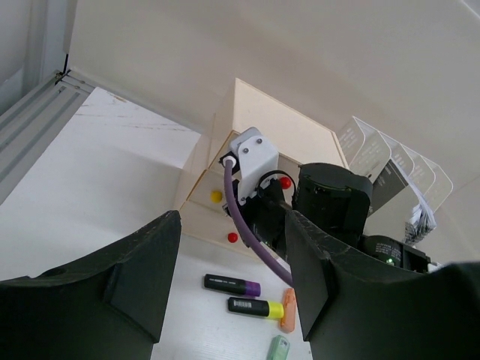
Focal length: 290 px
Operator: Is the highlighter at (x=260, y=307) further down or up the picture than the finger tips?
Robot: down
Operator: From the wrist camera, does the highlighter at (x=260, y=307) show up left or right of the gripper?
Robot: right
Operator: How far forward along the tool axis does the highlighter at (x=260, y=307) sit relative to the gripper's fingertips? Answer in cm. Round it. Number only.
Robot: 7
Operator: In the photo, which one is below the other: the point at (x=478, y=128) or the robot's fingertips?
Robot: the robot's fingertips
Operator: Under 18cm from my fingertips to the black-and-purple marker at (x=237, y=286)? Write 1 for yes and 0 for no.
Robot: 0
